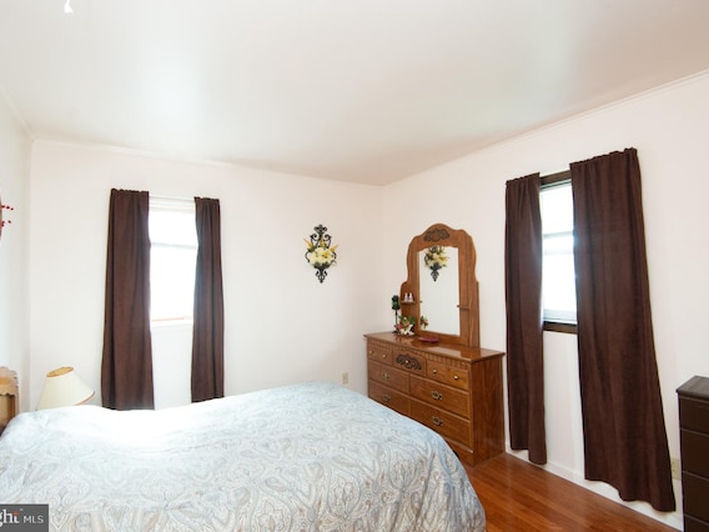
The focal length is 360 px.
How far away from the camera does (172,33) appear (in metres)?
1.62

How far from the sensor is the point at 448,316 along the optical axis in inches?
139

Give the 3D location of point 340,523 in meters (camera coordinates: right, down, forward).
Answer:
(-0.06, 1.06, 1.48)

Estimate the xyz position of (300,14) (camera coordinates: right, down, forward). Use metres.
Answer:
(-0.23, -1.06, 1.51)

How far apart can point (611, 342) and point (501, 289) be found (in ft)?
3.10

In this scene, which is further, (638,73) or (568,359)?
(568,359)

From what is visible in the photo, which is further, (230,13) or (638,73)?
(638,73)

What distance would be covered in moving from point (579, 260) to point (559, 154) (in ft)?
2.75

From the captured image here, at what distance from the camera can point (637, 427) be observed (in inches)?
85.3

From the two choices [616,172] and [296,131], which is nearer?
[616,172]

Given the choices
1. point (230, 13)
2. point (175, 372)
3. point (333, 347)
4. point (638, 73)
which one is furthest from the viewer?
point (333, 347)

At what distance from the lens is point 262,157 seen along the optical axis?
3.34 metres

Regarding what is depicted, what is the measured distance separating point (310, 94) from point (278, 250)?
1.89 m

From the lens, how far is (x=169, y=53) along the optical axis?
1762 mm

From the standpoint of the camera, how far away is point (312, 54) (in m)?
1.78

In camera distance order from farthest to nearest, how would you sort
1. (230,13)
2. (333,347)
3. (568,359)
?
(333,347) → (568,359) → (230,13)

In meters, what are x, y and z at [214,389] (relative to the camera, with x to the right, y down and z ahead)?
(-1.26, 1.11, 3.26)

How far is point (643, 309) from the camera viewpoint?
2.15 m

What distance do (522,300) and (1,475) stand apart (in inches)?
121

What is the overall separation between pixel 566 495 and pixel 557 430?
1.37 ft

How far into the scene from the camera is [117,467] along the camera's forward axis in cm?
157

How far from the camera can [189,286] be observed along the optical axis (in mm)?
3365

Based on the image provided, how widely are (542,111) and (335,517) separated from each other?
8.85 feet
